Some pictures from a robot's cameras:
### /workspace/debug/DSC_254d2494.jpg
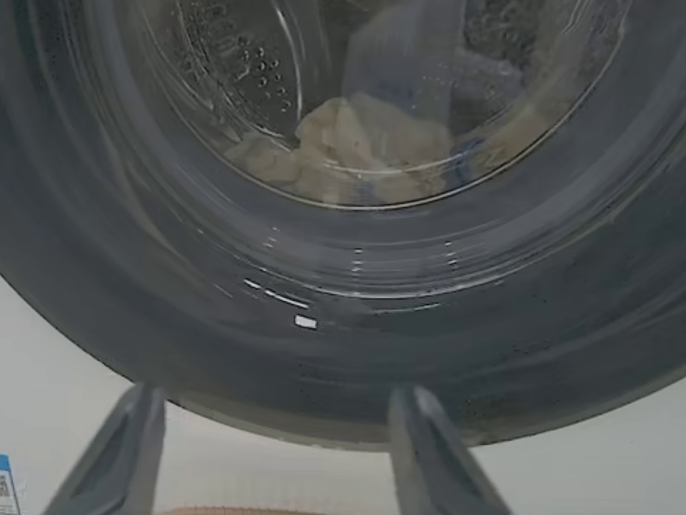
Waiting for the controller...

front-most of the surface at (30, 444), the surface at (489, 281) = The surface at (489, 281)
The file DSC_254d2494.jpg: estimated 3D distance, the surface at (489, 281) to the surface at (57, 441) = 12.6 inches
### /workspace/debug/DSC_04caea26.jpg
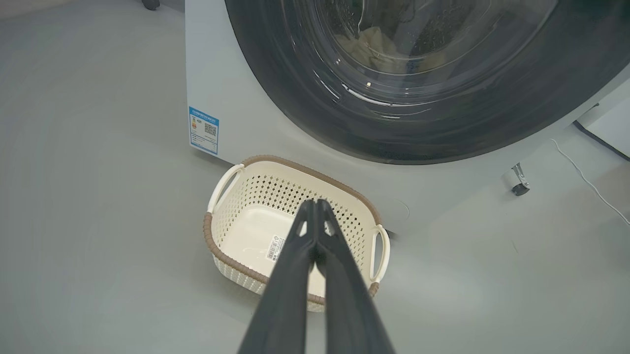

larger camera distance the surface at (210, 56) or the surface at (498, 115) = The surface at (210, 56)
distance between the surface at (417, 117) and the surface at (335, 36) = 6.9 inches
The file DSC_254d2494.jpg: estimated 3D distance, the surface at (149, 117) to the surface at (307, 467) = 10.5 inches
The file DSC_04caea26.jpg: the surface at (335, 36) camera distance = 13.9 inches
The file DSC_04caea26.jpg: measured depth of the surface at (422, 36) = 12.8 inches
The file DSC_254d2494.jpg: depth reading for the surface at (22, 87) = 13.1 inches
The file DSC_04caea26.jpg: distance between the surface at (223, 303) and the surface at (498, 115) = 20.9 inches
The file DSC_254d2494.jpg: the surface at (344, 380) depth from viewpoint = 16.1 inches
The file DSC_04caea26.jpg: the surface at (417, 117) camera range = 14.6 inches
